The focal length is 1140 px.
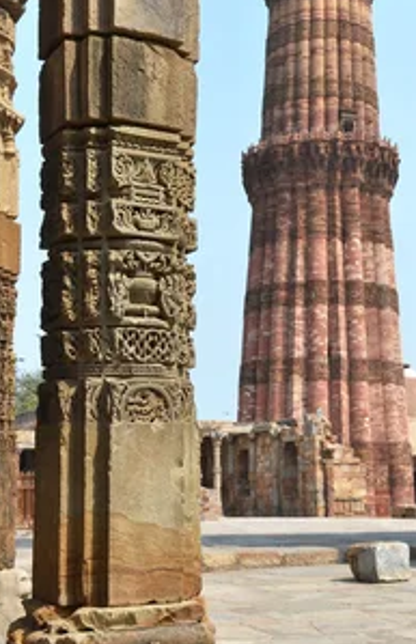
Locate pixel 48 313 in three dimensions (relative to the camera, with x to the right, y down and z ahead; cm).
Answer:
(-47, -3, 335)

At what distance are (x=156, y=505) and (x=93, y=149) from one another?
3.37ft

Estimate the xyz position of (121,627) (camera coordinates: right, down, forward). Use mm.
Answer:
(-231, 815, 3152)

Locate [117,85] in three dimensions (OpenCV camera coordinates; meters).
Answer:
(-0.26, -0.69, 3.26)

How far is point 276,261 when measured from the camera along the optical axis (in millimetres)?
40445

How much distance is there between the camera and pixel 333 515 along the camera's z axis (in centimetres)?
3046

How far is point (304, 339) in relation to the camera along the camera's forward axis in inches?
1554

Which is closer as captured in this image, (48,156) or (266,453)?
(48,156)

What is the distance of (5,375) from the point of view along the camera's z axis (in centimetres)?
518

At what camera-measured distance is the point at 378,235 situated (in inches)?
1616

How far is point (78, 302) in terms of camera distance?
329cm

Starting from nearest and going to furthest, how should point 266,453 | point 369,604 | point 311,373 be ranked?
point 369,604, point 266,453, point 311,373

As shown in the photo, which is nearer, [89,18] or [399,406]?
[89,18]

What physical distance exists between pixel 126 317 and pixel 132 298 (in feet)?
0.21

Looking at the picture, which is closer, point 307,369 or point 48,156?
point 48,156

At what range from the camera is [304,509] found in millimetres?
30572

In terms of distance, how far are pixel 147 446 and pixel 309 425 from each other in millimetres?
28645

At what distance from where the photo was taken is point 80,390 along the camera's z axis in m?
3.23

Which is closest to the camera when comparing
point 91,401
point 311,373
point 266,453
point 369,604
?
point 91,401

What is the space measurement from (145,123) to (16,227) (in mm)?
2156

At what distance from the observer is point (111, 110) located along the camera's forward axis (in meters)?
3.26

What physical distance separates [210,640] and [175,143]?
4.69 ft

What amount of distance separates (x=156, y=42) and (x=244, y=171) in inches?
1538
